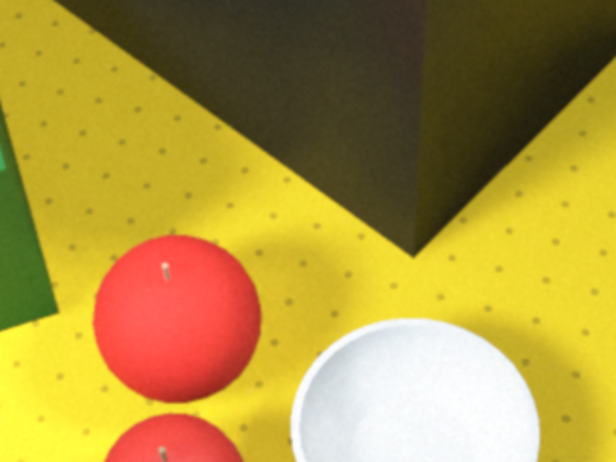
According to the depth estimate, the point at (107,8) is 72.3 centimeters from the camera.
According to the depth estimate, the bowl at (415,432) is 61.0 centimeters from the camera.
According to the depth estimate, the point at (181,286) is 57.9 centimeters from the camera.
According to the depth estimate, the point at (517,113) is 66.0 centimeters from the camera.
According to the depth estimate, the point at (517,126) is 67.1 centimeters from the camera.
